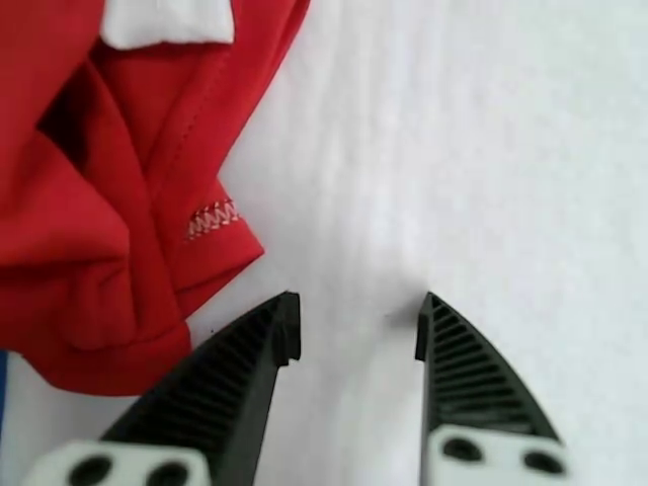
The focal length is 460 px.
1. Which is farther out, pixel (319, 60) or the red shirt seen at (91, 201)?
pixel (319, 60)
